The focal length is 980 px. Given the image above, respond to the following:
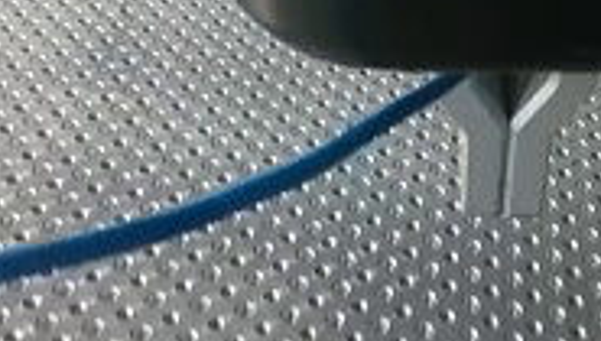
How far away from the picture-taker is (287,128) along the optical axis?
0.558m

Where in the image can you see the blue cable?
(56, 251)

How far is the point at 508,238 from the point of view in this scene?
487 millimetres

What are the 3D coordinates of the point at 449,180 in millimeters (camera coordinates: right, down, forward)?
(80, 5, 524)

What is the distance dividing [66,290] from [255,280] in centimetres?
8.2

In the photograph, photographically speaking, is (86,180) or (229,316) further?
(86,180)

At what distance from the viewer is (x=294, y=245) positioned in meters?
0.480

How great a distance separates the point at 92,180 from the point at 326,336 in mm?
158

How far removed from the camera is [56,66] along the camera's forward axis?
0.603 metres

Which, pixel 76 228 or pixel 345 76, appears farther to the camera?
pixel 345 76

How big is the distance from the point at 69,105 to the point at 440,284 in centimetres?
23.9

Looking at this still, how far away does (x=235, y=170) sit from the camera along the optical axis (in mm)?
526

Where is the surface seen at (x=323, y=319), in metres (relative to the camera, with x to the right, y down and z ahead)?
(0.010, 0.066, 0.443)

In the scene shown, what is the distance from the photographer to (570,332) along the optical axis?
17.25 inches

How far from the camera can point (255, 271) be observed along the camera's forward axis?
46.7 centimetres

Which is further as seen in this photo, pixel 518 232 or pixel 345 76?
pixel 345 76

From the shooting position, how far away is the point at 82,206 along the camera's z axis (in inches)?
19.76

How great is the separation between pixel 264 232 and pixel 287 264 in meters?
0.025
